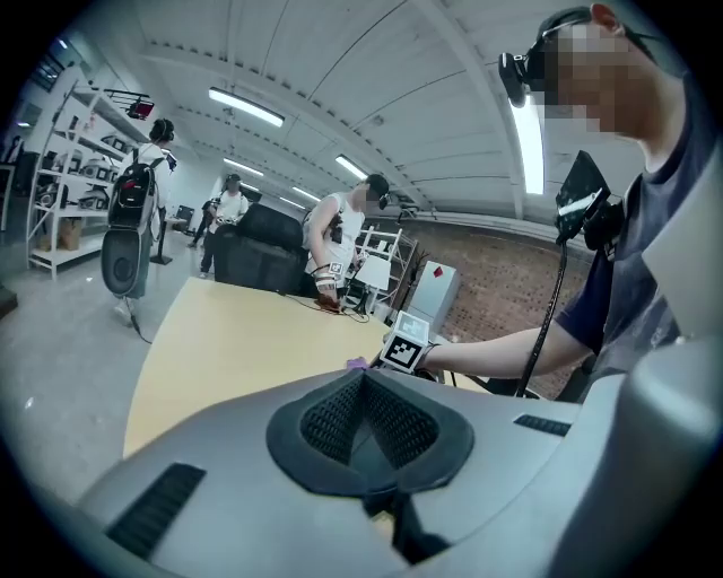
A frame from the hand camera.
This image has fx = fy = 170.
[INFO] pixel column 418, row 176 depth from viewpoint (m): 2.74
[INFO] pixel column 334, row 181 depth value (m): 4.10
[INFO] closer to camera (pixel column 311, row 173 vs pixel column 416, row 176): pixel column 416, row 176
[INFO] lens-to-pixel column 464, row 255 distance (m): 2.97
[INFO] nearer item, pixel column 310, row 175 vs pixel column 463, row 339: pixel column 463, row 339
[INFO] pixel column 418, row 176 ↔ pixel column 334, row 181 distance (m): 2.37
